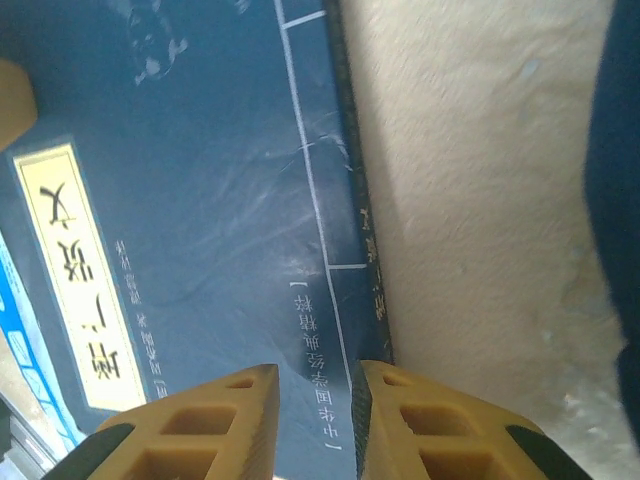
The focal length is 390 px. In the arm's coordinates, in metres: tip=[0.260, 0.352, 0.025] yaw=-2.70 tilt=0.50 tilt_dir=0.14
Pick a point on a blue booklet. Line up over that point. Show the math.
Blue booklet: at (187, 220)
Spot straight below the gripper: (326, 387)
Error right in the image ≈ -0.039 m
Error up in the image ≈ 0.037 m
Image right, in the arm's axes = (cos(yaw), sin(yaw)) = (cos(-2.70), sin(-2.70)) = (-0.904, -0.427)
Image up, in the arm's axes = (-sin(yaw), cos(yaw)) = (0.427, -0.904)
Move = error right × image right + error up × image up = -0.039 × (-0.904, -0.427) + 0.037 × (0.427, -0.904) = (0.051, -0.017) m
Target = tip + move = (0.260, 0.352) + (0.051, -0.017) = (0.311, 0.335) m
Distance to move = √(0.051² + (-0.017)²) = 0.054 m
Lined up before moving (within 0.02 m)? 0.054 ≥ 0.02, so no
